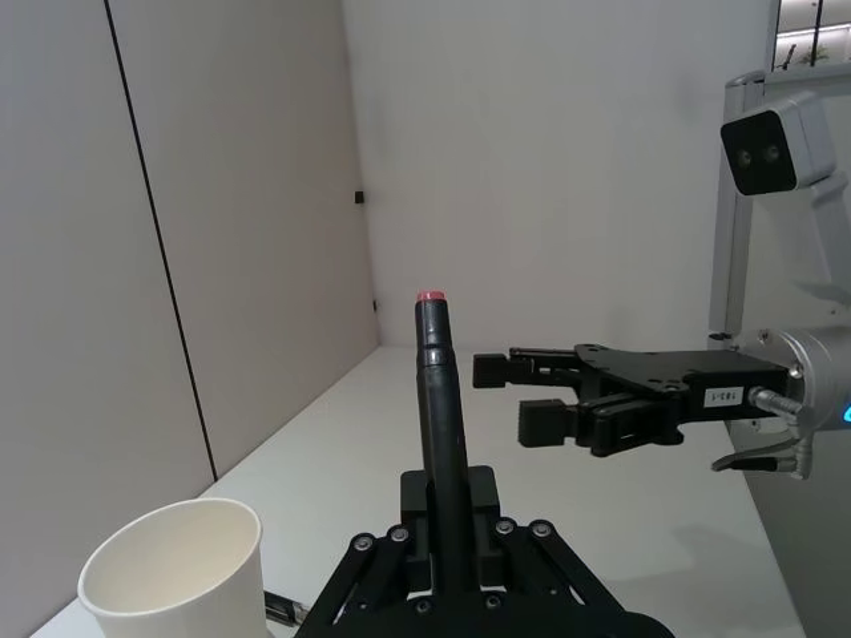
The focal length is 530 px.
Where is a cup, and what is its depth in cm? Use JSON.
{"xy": [176, 574], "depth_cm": 31.0}
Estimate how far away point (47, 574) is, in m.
0.38
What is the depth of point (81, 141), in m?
0.40
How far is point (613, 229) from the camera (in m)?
0.73
